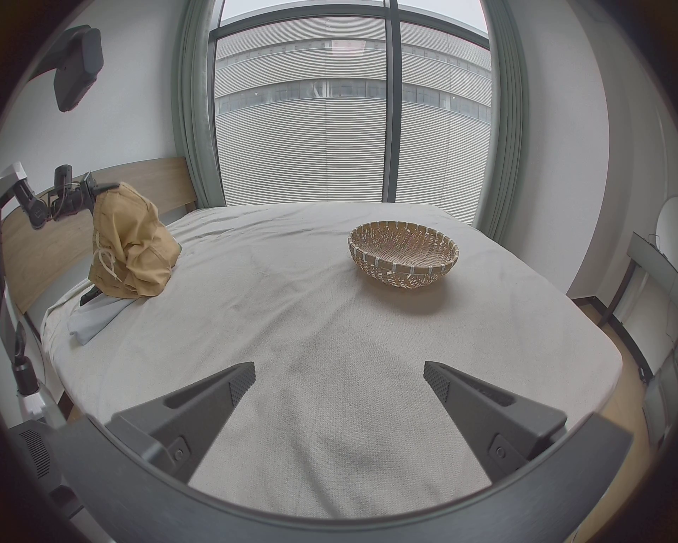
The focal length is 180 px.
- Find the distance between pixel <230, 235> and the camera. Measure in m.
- Looks like 0.699 meters.
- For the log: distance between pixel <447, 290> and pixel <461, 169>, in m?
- Approximately 1.380 meters.
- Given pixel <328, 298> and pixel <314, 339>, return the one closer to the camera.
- Pixel <314, 339>, by the look of it.
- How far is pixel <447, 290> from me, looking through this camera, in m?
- Approximately 0.379 meters.
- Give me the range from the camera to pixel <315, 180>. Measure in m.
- 1.350 meters or so.
